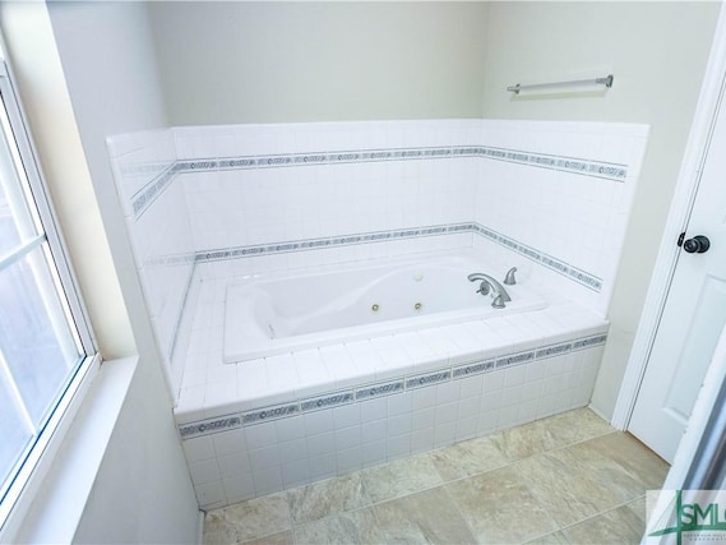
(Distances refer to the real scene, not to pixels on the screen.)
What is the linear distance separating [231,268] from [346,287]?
675mm

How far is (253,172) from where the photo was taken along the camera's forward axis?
7.08 ft

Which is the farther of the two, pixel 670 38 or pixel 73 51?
pixel 670 38

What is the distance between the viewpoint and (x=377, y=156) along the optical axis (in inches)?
90.6

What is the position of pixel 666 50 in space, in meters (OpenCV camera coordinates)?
(1.05, -0.77, 1.36)

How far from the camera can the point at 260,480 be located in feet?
4.86

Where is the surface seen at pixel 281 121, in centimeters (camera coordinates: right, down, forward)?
(-43, -80, 211)

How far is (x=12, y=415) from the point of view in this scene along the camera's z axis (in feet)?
2.22

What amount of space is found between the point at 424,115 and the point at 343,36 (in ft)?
1.99

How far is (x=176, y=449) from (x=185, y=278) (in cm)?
85

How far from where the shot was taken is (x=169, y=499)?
3.60 feet

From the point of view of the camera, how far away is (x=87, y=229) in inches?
34.6

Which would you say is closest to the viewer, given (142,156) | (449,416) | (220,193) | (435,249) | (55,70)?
(55,70)

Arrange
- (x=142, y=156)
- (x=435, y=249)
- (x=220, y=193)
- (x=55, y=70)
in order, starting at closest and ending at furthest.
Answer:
1. (x=55, y=70)
2. (x=142, y=156)
3. (x=220, y=193)
4. (x=435, y=249)

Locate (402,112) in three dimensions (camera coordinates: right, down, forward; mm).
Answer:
(228, -915, 2274)

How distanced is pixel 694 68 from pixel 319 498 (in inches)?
78.3

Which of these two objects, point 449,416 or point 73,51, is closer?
point 73,51

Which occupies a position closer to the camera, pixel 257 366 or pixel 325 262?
pixel 257 366

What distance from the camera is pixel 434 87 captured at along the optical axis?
2272 millimetres

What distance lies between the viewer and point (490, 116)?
233cm

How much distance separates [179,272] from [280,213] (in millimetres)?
724

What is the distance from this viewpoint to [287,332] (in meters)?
2.21

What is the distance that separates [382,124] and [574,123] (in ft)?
3.23
